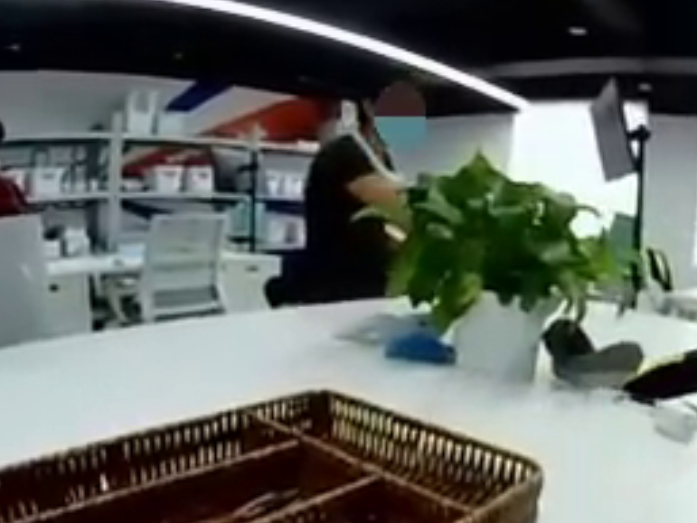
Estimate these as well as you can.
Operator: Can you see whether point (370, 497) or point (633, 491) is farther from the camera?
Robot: point (633, 491)
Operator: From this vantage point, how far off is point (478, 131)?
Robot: 5.54 metres
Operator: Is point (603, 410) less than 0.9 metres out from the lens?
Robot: yep
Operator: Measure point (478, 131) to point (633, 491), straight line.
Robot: 5.41 metres
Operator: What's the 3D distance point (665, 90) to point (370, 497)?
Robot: 5.14 metres
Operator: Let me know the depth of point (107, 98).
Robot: 4.16 metres
